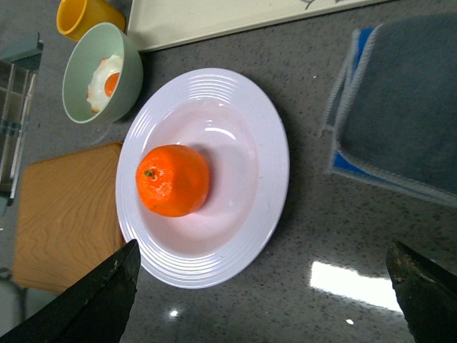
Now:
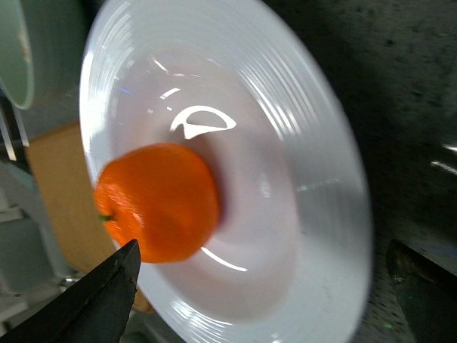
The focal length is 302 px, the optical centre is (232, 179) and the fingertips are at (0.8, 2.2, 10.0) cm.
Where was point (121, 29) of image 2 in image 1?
[183, 87]
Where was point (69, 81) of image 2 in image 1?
[119, 115]
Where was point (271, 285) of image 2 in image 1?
[235, 225]
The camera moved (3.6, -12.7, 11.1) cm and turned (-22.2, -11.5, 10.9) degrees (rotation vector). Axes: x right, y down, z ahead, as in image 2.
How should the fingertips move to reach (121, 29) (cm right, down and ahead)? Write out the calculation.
Match in image 1: (183, 87)
Lens distortion: small
Corrected for the turn = (183, 87) rotated by (22.2, 11.5, -10.9) degrees = (208, -54)
Shift in x = 208 − 121 = 87 px
Pixels from centre = 208 − 232 = -24 px
Depth = (focal length × move right − pixels from centre × move ahead) ÷ shift = (302 × 3.6 − (-24) × 11.1) ÷ 87 = (1087.2 − (-266.4)) ÷ 87 = 1353.6 ÷ 87 = 15.6 cm
Right of the camera ≈ -5.8 cm
Down from the camera ≈ -7.9 cm
From the fingertips = (right, down, depth) − fingertips = (-5.8, -7.9, 15.6) − (0.8, 2.2, 10.0) = (-6.6, -10.1, 5.6) cm
Between the fingers? no
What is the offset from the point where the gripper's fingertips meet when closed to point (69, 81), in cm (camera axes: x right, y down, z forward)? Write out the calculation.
Match in image 1: (119, 115)
Lens distortion: small
Corrected for the turn = (119, 115) rotated by (22.2, 11.5, -10.9) degrees = (150, 5)
Shift in x = 150 − 69 = 81 px
Pixels from centre = 150 − 232 = -82 px
Depth = (focal length × move right − pixels from centre × move ahead) ÷ shift = (302 × 3.6 − (-82) × 11.1) ÷ 81 = (1087.2 − (-910.2)) ÷ 81 = 1997.4 ÷ 81 = 24.7 cm
Right of the camera ≈ -13.4 cm
Down from the camera ≈ -8.2 cm
From the fingertips = (right, down, depth) − fingertips = (-13.4, -8.2, 24.7) − (0.8, 2.2, 10.0) = (-14.2, -10.4, 14.7) cm
Between the fingers? no
